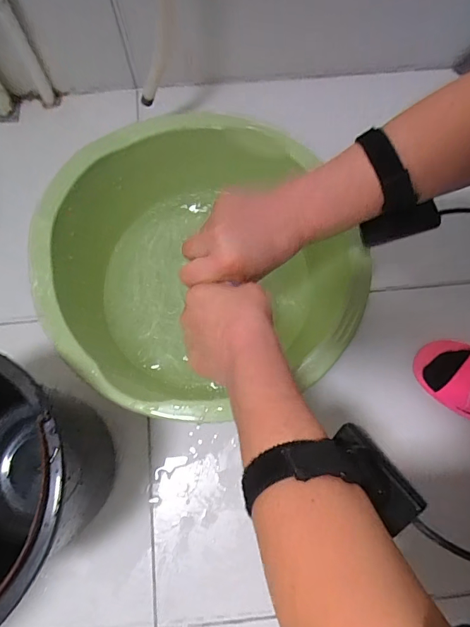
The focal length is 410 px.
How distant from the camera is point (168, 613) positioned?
0.502 meters

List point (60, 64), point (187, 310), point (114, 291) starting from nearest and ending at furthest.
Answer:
point (187, 310), point (114, 291), point (60, 64)

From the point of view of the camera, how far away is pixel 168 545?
52.4cm

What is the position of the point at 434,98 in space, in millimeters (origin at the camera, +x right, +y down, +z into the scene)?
(150, -162, 308)

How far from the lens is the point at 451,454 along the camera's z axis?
0.544 meters

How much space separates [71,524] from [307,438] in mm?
420

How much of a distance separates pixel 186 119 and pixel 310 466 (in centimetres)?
41.1

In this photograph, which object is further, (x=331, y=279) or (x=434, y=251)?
(x=434, y=251)

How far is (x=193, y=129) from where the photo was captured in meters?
0.485

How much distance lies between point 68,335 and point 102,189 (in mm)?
190

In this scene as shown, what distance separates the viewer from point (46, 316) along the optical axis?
42.7 cm

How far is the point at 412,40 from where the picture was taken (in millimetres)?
597

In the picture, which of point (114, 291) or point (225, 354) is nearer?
point (225, 354)

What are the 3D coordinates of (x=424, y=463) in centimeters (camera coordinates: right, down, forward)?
(25.3, 20.0, 54.6)

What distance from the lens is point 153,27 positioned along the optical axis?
57.8cm

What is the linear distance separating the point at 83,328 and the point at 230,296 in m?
0.211

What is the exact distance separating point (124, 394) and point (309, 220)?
0.819 feet

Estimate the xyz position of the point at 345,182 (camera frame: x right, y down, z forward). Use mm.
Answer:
(91, -107, 337)

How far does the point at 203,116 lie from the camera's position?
0.480 metres

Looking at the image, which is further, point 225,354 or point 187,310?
point 187,310

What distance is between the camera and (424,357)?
576 millimetres

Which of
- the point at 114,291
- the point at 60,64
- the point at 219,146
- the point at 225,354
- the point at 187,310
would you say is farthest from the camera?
the point at 60,64

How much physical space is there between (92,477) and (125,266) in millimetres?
288
